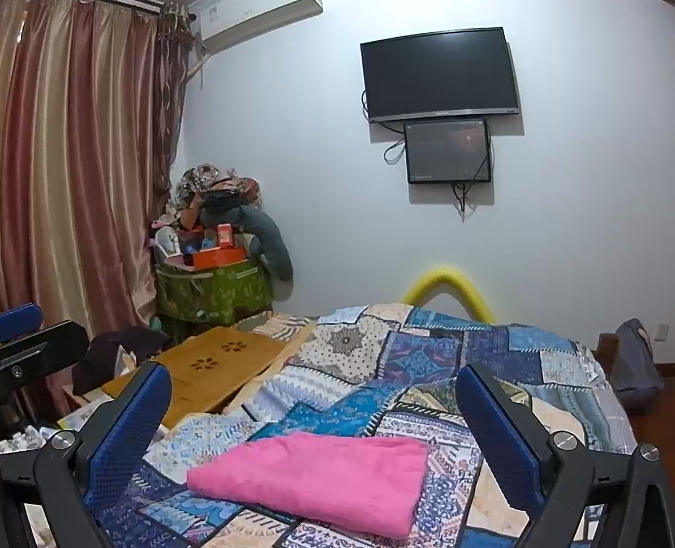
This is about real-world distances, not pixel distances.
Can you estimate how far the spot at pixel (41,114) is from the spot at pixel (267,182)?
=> 1.368 metres
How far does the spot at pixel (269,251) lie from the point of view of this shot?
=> 1.892 metres
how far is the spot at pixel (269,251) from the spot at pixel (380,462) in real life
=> 1.606 metres
